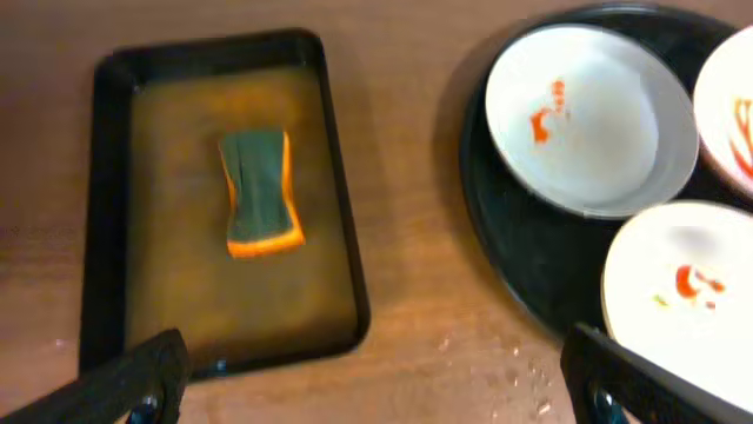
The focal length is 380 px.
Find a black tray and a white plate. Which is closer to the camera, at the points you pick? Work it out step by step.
Black tray: at (545, 245), depth ≈ 31.2 cm
White plate: at (590, 107), depth ≈ 35.4 cm
Comparison: 31.2 < 35.4
Answer: black tray
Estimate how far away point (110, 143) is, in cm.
30.2
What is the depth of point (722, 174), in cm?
32.7
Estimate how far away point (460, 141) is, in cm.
33.3
